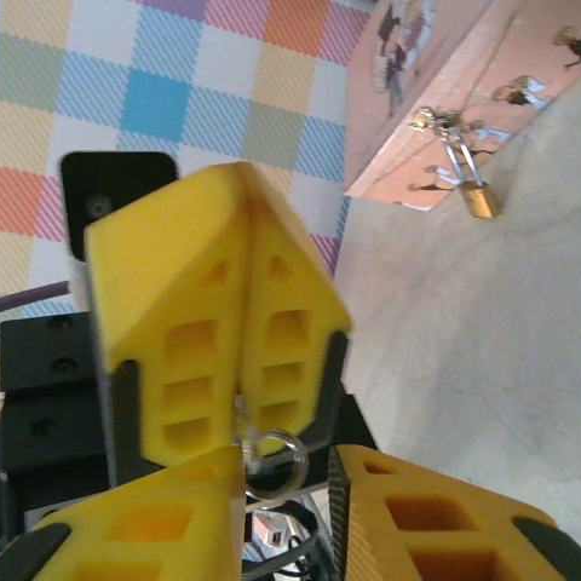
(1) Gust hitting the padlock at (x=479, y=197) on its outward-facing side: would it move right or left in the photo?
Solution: left
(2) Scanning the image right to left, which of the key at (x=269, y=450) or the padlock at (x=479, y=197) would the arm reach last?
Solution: the key
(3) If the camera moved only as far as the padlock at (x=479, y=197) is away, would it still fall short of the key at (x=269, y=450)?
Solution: no
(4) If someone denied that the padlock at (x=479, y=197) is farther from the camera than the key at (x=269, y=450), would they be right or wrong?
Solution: wrong
